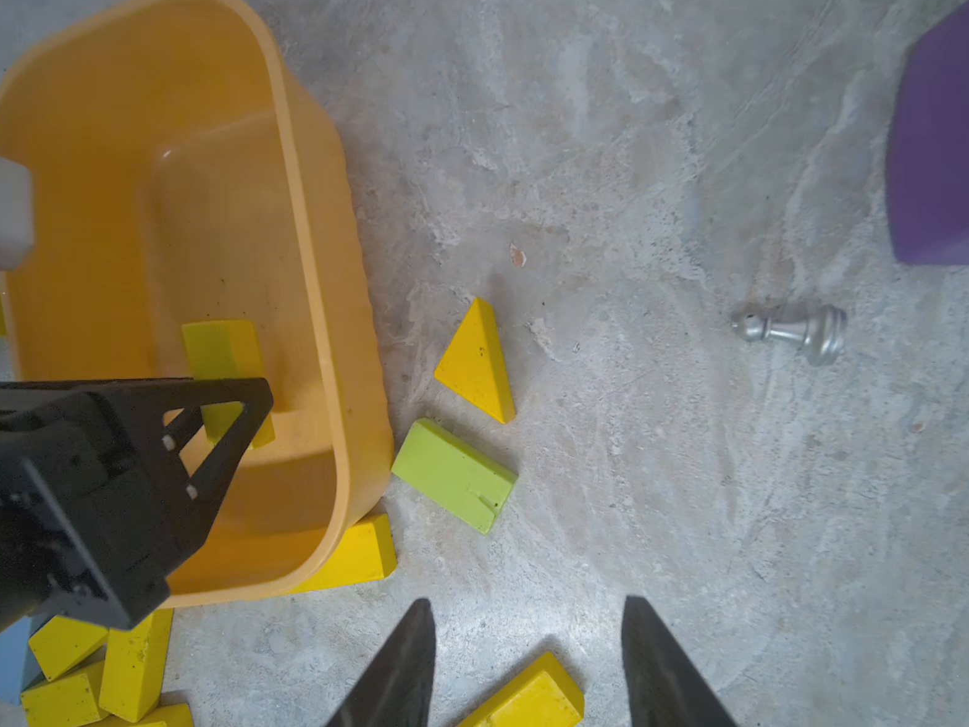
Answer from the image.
To centre the yellow building block at column 62, row 702 in the next shot, should the wrist yaw left or right? left
Would a gripper entering from the right border of the photo reach the yellow building block at column 62, row 702 sooner than one entering from the left border? no
